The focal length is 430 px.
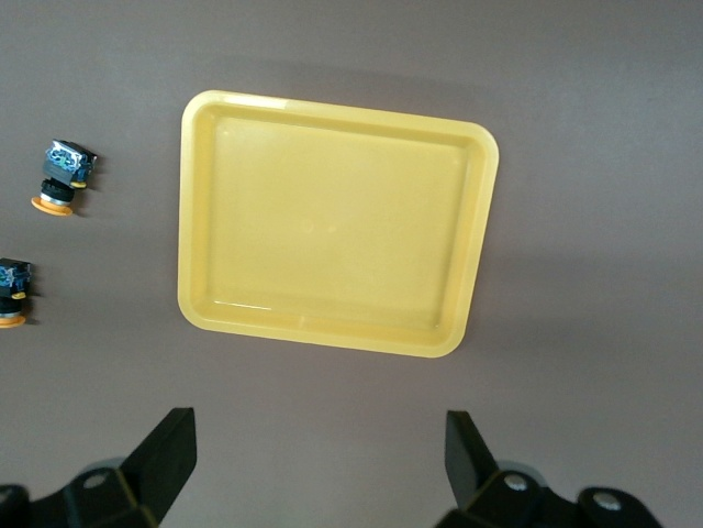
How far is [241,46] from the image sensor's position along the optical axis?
1.475ft

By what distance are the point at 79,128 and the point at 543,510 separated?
558 mm

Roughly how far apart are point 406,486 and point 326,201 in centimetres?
39.5

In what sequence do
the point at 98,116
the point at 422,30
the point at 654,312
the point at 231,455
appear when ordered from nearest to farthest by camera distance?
the point at 422,30
the point at 98,116
the point at 654,312
the point at 231,455

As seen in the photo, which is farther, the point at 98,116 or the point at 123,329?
the point at 123,329

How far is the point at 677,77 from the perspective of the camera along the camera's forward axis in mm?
444

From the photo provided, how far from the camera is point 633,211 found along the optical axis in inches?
18.81

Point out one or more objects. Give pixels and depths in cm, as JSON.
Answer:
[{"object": "yellow tray", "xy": [317, 330], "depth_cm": 50.0}]

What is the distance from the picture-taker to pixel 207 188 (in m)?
0.483

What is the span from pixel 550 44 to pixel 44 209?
0.576m

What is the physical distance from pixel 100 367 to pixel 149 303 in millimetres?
117

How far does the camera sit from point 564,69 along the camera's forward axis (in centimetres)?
44.5

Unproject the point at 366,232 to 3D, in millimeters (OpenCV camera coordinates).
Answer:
(14, -38, 492)

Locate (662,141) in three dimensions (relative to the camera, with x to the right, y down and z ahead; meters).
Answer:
(0.337, -0.136, 0.459)

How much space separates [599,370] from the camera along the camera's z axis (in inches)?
20.64

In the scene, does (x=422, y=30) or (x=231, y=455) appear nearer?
(x=422, y=30)

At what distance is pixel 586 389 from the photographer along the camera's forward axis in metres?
0.531

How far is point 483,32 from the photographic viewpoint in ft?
1.440
